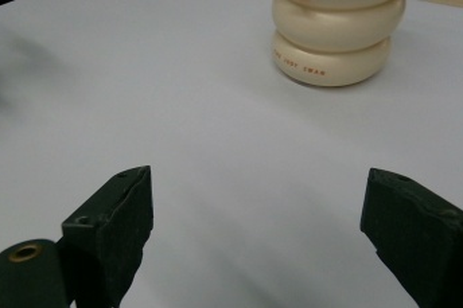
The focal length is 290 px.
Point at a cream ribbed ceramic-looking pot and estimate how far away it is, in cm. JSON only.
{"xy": [330, 41], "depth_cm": 21.3}
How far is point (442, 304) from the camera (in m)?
0.068
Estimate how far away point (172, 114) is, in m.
0.250
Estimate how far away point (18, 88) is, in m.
0.305
